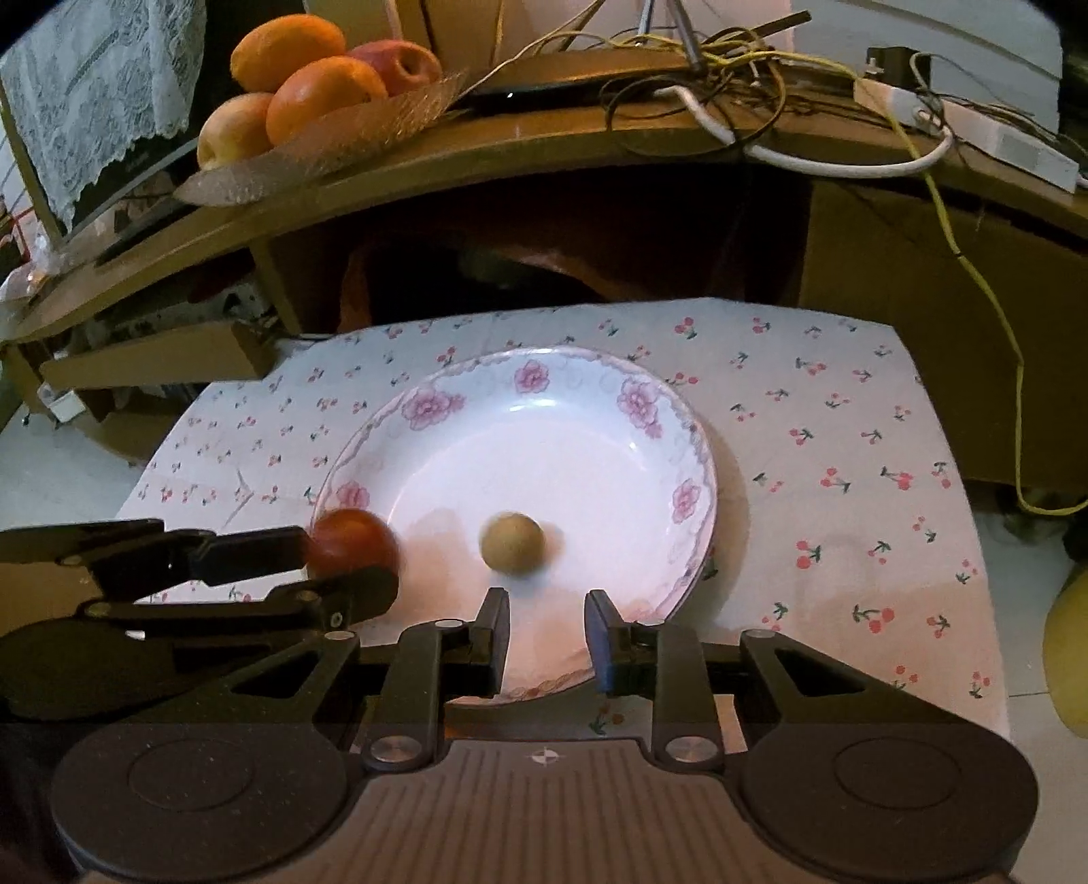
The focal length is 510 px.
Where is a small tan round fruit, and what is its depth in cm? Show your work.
Position in the image: (512, 541)
Edge pixels: (479, 545), (546, 545)
Size in pixels = 546 − 479 = 67 px
True size ≈ 2.8 cm
Depth = focal length × true size / size in pixels = 510 × 2.8 / 67 = 21.3 cm
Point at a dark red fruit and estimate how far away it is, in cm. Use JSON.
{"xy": [354, 551], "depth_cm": 18.6}
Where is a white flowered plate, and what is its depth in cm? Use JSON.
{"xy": [545, 436], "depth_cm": 25.9}
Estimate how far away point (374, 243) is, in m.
0.390
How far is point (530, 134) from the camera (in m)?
0.246
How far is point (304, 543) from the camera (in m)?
0.189
